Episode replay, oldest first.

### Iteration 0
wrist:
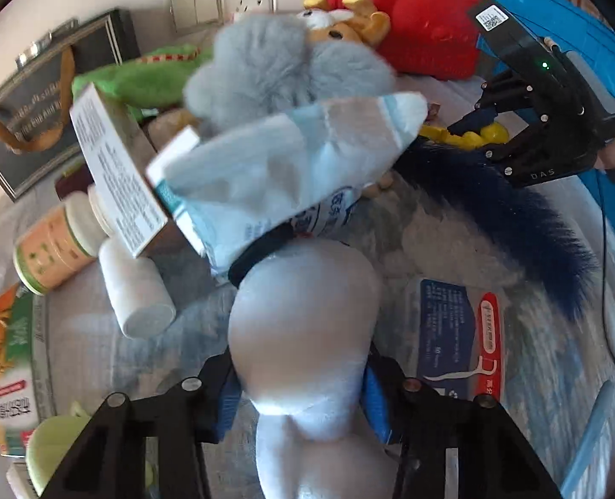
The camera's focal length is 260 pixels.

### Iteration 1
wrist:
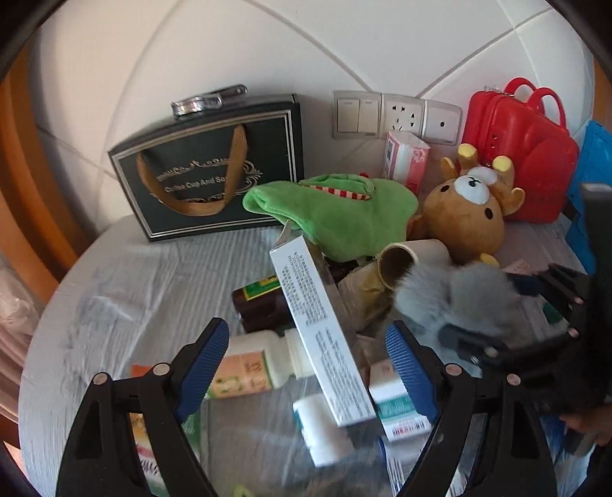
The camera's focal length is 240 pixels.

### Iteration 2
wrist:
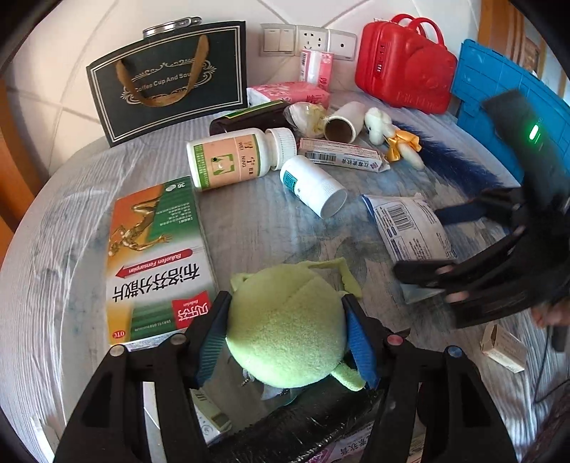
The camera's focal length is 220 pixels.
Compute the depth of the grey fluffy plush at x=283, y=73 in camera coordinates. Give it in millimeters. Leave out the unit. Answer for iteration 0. 98
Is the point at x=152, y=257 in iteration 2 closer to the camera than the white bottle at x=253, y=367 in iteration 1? Yes.
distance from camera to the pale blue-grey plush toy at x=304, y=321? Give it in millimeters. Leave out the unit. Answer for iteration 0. 85
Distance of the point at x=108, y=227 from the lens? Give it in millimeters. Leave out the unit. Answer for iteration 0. 132
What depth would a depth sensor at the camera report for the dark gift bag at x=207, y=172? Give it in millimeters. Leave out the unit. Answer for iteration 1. 270
